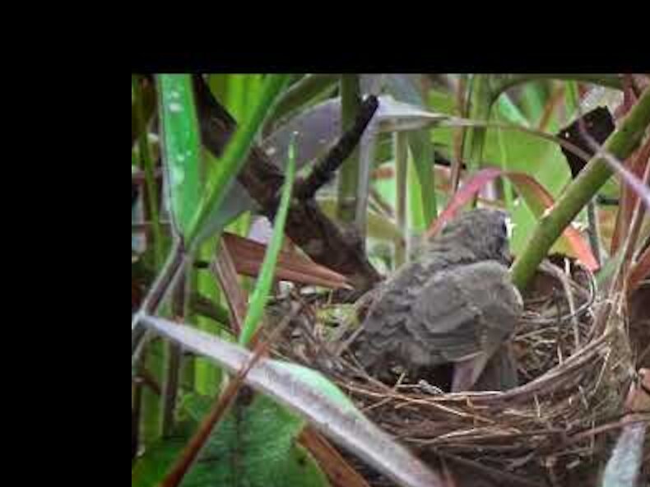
The estimated depth of the bird nest at (494,423) from the camera is 55.7 cm.
